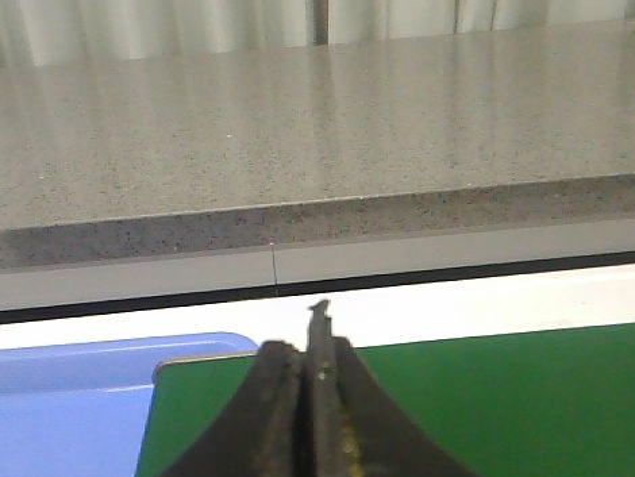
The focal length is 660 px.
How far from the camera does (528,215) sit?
0.589 m

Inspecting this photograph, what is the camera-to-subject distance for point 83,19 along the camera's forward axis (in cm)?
110.4

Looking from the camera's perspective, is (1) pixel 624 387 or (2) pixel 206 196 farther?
(2) pixel 206 196

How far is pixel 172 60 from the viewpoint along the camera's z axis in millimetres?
1094

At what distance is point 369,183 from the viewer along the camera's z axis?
596 millimetres

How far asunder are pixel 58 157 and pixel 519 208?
468 mm

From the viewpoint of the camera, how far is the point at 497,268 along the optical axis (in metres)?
0.622

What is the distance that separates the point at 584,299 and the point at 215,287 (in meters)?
0.321

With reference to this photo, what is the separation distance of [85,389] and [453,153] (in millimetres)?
392

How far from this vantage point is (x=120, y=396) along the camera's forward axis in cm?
49.2

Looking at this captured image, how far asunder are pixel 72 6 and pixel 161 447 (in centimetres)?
94.1

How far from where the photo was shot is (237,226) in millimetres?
568

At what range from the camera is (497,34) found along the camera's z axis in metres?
1.102

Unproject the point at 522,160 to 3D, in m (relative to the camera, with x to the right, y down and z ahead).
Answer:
(0.190, -0.073, 0.620)

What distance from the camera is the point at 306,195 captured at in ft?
1.904

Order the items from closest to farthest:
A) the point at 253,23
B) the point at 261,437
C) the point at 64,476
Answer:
the point at 261,437 → the point at 64,476 → the point at 253,23

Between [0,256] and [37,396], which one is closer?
[37,396]

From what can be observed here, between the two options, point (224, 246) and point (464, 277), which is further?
point (464, 277)

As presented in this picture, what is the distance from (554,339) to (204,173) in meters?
0.359

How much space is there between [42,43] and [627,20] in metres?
0.972

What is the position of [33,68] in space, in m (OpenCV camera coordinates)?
(-0.473, -0.283, 1.096)

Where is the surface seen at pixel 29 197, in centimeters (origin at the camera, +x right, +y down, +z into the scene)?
(-26.5, -3.7, 60.5)

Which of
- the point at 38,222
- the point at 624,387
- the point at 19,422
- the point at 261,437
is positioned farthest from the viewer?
the point at 38,222
